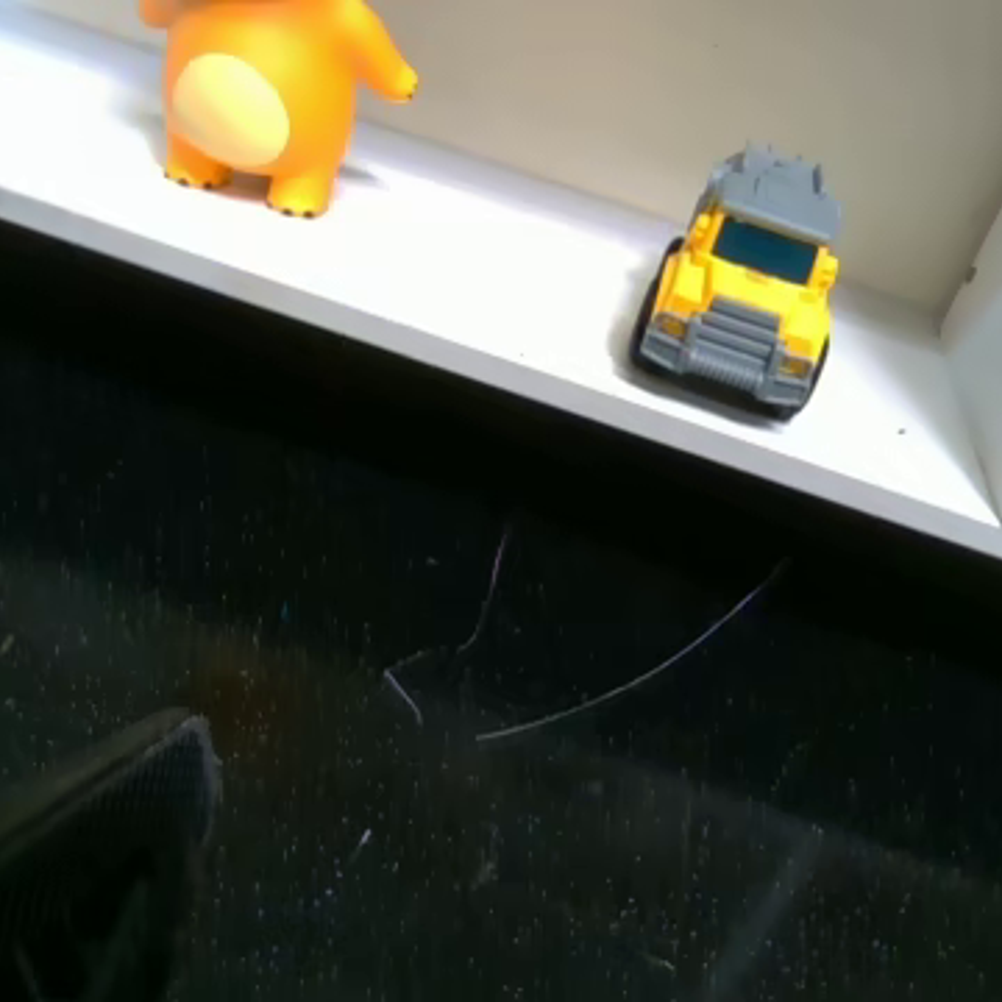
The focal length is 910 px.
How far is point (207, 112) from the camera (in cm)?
31.7
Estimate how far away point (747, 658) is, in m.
0.351
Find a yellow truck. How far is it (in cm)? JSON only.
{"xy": [733, 321], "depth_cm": 28.3}
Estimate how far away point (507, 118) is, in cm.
44.8
